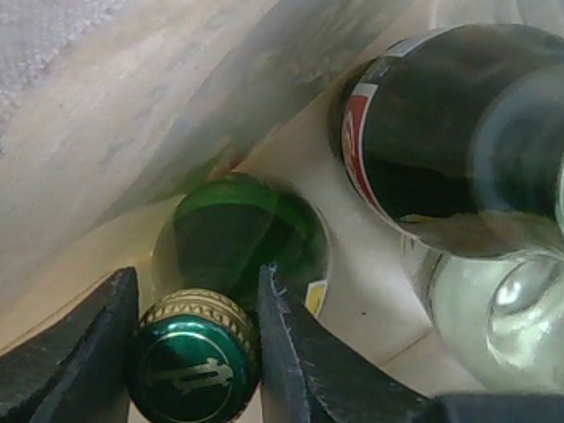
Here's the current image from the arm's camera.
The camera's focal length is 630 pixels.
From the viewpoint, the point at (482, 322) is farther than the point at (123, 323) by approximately 4.4 cm.
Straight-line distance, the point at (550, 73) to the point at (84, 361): 8.2 cm.
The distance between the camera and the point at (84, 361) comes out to 9.1 cm.
